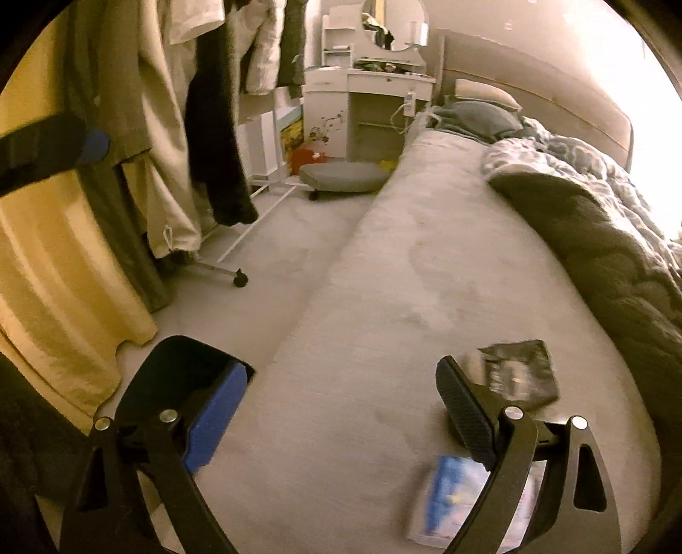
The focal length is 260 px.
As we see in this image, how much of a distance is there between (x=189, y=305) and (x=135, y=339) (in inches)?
8.74

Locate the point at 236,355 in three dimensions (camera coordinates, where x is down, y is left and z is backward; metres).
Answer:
(0.182, 0.277, -0.647)

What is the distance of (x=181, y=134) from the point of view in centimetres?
39.0

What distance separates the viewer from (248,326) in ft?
2.350

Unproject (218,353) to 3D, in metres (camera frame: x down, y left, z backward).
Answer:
(0.098, 0.183, -0.353)

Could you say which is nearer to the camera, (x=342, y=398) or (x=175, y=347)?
(x=342, y=398)

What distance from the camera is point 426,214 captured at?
1.096 feet

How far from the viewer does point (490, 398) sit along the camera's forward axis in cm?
7.5

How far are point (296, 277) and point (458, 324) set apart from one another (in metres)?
0.702

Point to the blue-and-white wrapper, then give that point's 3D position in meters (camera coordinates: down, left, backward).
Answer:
(448, 489), at (0.106, -0.056, -0.098)

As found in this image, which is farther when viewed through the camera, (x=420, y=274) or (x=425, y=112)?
(x=425, y=112)

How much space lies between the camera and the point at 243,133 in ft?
3.558

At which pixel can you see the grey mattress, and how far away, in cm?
(383,277), 24.4 cm

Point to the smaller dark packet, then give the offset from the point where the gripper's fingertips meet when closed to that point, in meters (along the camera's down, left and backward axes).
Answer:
(524, 370), offset (0.022, -0.126, -0.013)

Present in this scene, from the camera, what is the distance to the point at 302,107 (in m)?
1.321

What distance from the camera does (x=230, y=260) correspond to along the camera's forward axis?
0.915 meters

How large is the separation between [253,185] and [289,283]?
30.63 inches

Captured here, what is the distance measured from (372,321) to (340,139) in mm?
1529

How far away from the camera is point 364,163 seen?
53.96 inches

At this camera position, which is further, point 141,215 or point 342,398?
point 141,215
